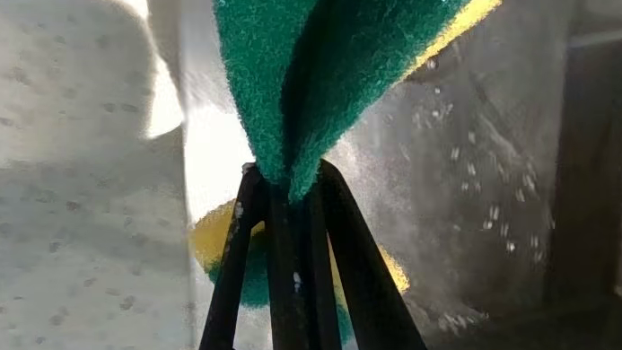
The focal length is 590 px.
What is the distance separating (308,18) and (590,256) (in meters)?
0.490

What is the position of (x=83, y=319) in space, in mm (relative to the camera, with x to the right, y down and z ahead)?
(-58, 37, 140)

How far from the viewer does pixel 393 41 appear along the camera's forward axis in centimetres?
9.2

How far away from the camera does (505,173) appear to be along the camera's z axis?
48.4cm

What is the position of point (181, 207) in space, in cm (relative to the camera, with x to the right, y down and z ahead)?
(-3.5, 0.9, 15.2)

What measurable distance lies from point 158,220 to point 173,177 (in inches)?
0.47

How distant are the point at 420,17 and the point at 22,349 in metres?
0.116

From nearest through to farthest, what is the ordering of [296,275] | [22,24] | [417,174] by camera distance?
[296,275], [22,24], [417,174]

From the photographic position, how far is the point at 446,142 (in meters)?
0.464

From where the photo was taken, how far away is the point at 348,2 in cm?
9.9

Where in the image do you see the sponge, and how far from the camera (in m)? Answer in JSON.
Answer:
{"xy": [333, 22], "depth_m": 0.102}

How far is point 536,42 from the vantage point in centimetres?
49.2

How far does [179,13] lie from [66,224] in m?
0.061

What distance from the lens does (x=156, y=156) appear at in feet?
0.481

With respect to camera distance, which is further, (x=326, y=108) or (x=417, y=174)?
(x=417, y=174)

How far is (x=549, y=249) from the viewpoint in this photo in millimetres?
505

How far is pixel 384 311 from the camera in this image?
92mm
